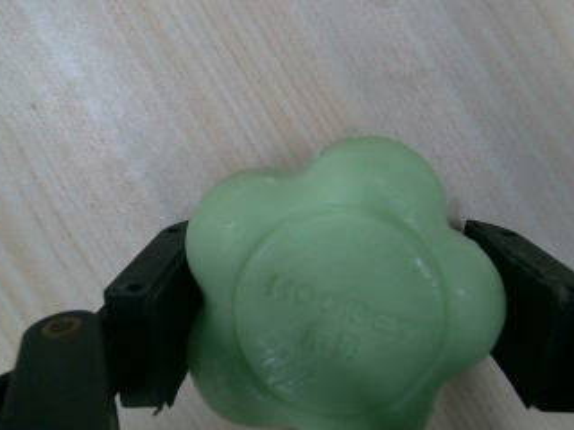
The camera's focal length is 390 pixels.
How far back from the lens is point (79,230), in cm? about 10.4 cm
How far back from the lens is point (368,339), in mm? about 65 mm
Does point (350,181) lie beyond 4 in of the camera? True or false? false
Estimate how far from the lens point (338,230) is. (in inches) about 2.5 in
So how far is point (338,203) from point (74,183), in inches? about 2.9 in
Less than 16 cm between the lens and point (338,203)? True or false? true
